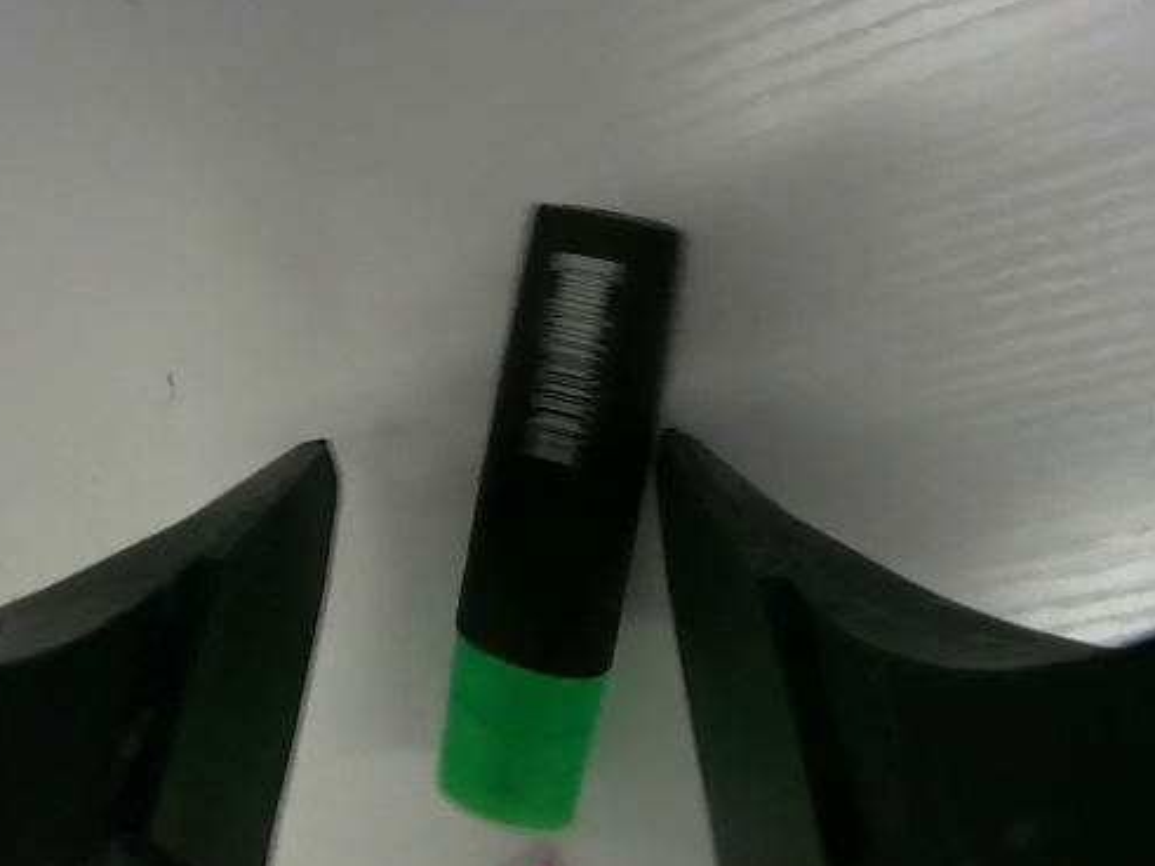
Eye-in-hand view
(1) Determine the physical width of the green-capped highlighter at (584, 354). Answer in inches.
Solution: Probably around 1 inch.
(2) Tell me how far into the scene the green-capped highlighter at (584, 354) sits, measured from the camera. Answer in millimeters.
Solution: That's 141 millimeters.
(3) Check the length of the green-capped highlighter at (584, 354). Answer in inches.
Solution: I'd say 4 inches.
